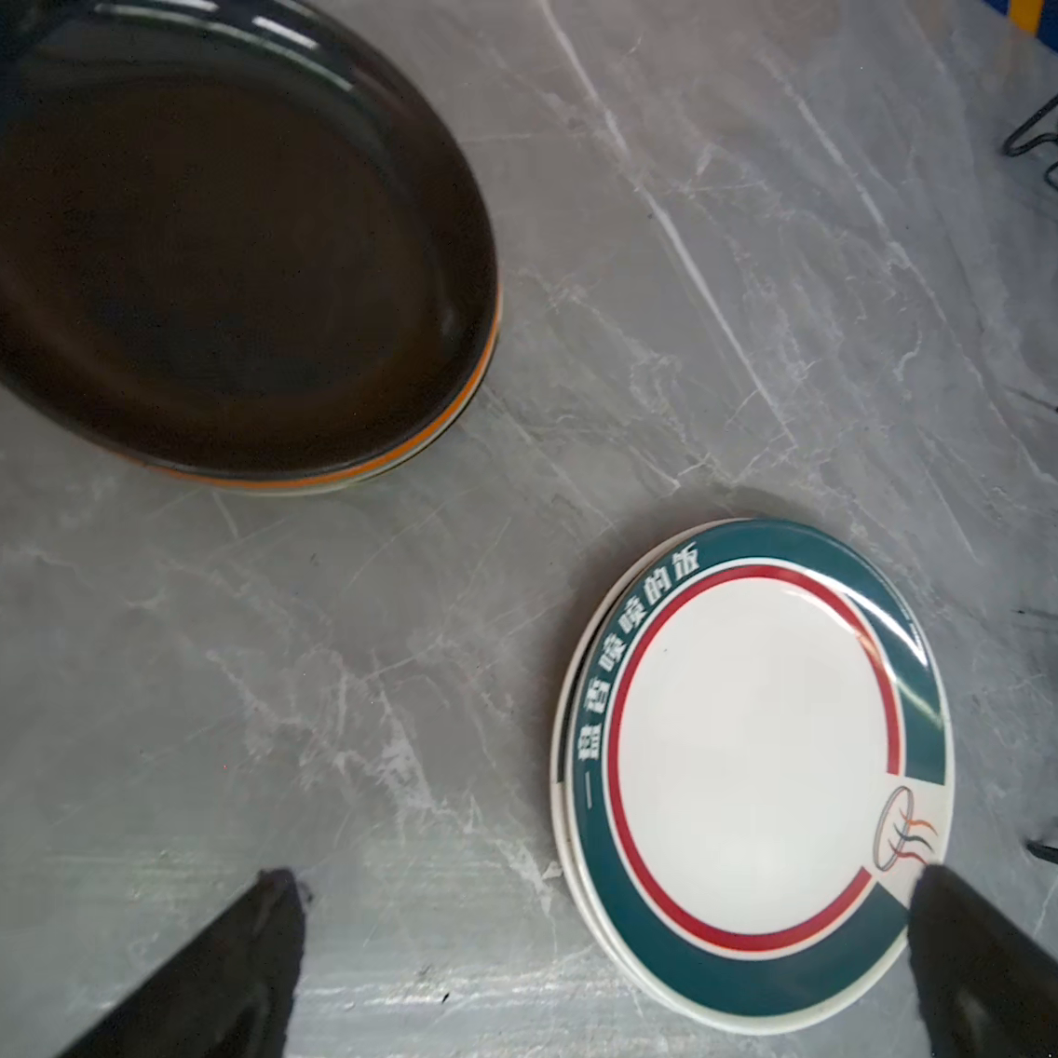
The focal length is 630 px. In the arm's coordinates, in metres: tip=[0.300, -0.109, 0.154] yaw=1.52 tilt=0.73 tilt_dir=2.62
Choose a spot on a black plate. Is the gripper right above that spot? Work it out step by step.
Black plate: at (187, 215)
Going straight down, the gripper lands at: (450, 769)
Offset right in the picture: about -0.089 m
Offset up in the picture: about 0.159 m
Picture right, in the arm's axes = (cos(yaw), sin(yaw)) = (cos(1.52), sin(1.52)) = (0.051, 0.999)
Picture up, in the arm's axes = (-sin(yaw), cos(yaw)) = (-0.999, 0.051)
Move = offset right * picture right + offset up * picture up = -0.089 * (0.051, 0.999) + 0.159 * (-0.999, 0.051) = (-0.163, -0.081) m
Goal = tip + move = (0.300, -0.109) + (-0.163, -0.081) = (0.137, -0.190) m
Distance to move = sqrt((-0.163)^2 + (-0.081)^2) = 0.182 m
Lined up (within 0.02 m)? 0.182 >= 0.02, so no
